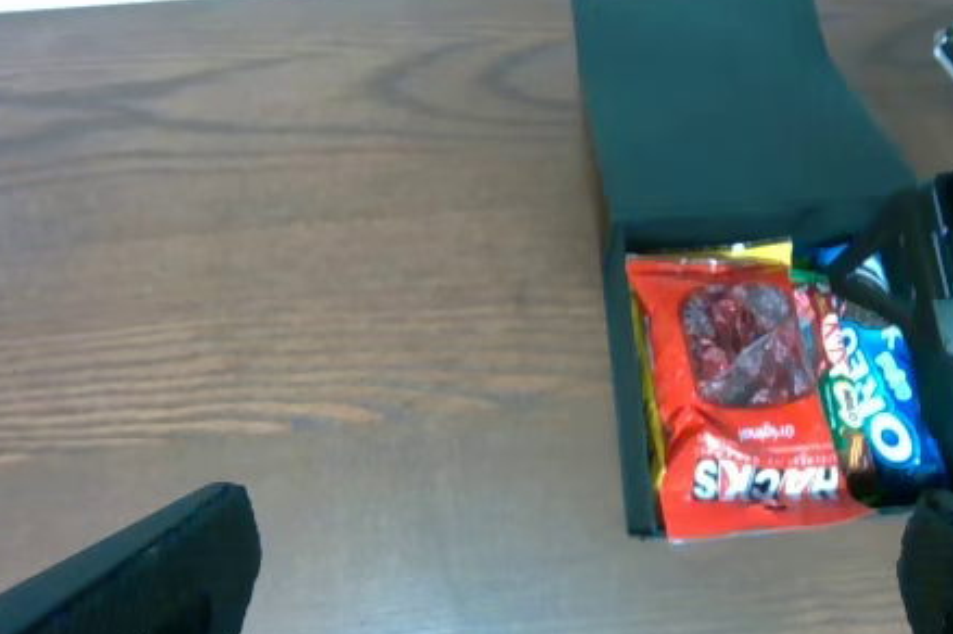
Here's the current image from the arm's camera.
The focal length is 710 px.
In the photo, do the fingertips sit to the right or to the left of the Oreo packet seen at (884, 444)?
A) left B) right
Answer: A)
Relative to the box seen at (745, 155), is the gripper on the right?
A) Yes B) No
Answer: B)
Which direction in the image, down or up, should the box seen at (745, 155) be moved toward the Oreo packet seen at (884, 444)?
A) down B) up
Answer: A)
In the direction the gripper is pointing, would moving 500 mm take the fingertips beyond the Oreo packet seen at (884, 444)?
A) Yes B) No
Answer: A)
